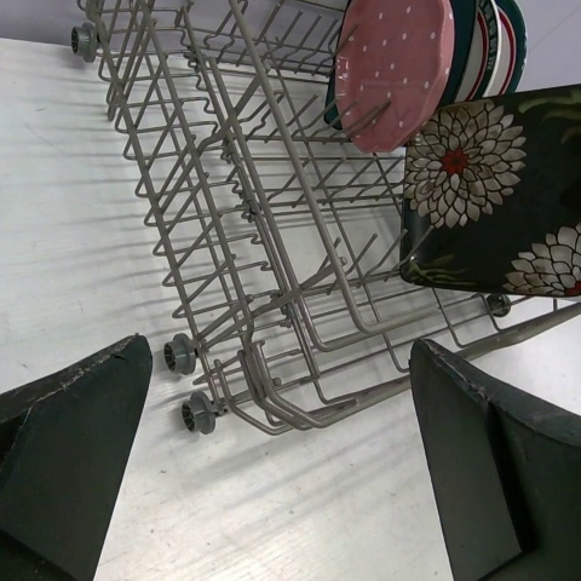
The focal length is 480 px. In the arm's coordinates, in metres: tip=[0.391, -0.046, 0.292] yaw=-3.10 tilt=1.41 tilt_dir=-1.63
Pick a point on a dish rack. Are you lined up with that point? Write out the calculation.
Dish rack: pixel (301, 254)
Where the gripper would land if lowered vertically: (105, 464)
Offset right in the image: about 0.169 m
Offset up in the image: about 0.242 m
Image right, in the arm's axes = (cos(yaw), sin(yaw)) = (cos(-3.10), sin(-3.10)) = (-0.999, -0.042)
Image up, in the arm's axes = (-sin(yaw), cos(yaw)) = (0.042, -0.999)
Move = offset right * image right + offset up * image up = 0.169 * (-0.999, -0.042) + 0.242 * (0.042, -0.999) = (-0.159, -0.249) m
Target = tip + move = (0.391, -0.046) + (-0.159, -0.249) = (0.232, -0.295) m
Distance to move = sqrt((-0.159)^2 + (-0.249)^2) = 0.295 m
Lined up (within 0.02 m)? 0.295 >= 0.02, so no
